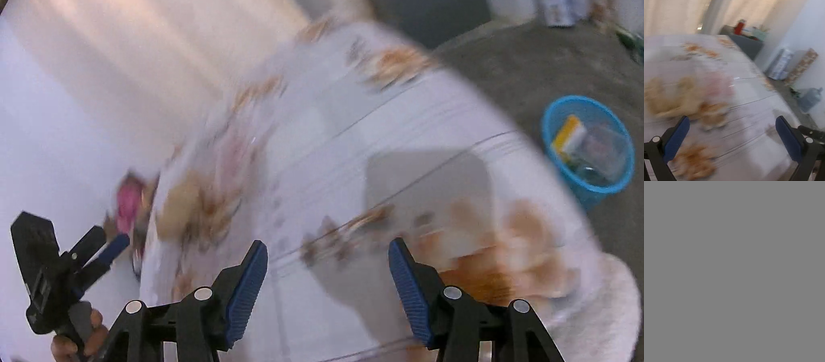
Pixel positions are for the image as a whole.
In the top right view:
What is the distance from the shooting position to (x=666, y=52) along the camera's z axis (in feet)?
0.944

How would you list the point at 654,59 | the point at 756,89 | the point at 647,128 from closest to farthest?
the point at 647,128, the point at 654,59, the point at 756,89

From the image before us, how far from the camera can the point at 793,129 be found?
0.078m

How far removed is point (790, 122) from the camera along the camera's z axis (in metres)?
0.323

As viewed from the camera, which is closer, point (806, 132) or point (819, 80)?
point (806, 132)

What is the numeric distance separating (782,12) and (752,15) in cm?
41.4

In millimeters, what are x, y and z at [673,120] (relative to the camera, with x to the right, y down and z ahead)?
(-116, 58, 173)

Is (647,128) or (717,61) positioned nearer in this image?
(647,128)

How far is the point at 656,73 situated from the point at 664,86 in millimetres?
50

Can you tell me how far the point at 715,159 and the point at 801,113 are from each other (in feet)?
4.630

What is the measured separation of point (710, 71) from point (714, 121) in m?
0.164

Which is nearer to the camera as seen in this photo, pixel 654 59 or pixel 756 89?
pixel 654 59

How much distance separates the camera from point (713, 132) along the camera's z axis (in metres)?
0.197

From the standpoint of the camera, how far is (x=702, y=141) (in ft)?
0.577

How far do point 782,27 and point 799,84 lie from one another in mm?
883

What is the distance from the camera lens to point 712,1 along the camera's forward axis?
718 millimetres

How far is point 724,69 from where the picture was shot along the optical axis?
36.0 cm

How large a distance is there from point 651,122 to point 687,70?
0.578 ft

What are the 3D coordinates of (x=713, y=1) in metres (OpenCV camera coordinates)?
(-0.186, -0.818, 0.716)

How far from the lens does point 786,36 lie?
112.3 cm

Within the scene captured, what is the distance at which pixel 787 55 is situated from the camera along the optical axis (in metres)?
1.275

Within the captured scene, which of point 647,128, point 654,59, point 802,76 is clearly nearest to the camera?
point 647,128

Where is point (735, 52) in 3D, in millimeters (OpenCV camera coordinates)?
(5, -181, 494)
